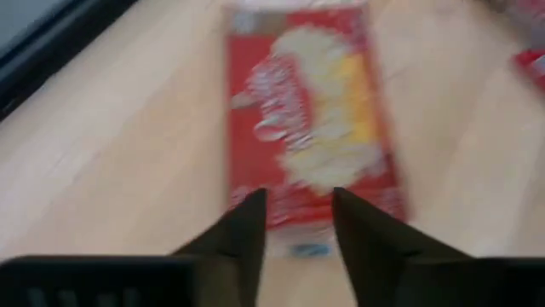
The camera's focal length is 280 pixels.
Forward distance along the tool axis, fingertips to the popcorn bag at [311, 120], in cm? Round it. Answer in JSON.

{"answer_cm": 7}

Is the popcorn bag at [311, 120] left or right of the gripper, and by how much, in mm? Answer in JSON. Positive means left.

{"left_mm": -12}

